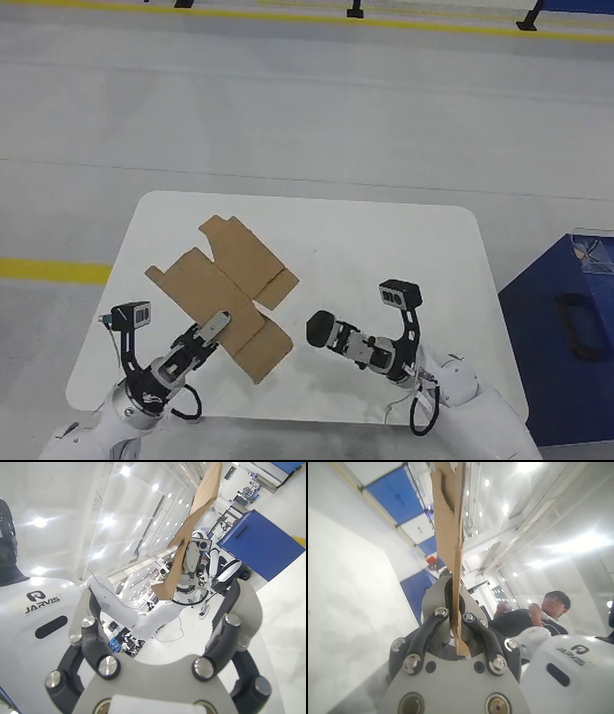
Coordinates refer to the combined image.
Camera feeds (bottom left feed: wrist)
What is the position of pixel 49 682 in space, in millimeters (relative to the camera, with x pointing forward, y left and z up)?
(64, 53, -49)

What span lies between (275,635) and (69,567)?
5361 millimetres

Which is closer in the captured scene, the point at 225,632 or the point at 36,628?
the point at 225,632

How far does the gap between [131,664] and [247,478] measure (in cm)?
741.3

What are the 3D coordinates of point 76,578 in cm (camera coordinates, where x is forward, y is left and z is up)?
(488.3, 284.6, 33.6)

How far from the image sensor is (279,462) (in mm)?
3541

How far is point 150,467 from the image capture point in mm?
4208

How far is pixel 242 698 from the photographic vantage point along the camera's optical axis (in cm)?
6.3

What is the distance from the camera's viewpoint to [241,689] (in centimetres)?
6.7

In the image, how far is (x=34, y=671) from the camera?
0.792 ft

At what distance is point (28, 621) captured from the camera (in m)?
0.25

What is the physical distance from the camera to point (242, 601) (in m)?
0.08

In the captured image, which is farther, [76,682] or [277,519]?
[277,519]

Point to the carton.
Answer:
(191, 523)

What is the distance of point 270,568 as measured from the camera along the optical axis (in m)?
1.18

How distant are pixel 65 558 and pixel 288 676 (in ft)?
17.13

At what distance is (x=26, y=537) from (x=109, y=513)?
8.145 feet

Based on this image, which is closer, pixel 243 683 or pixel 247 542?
pixel 243 683
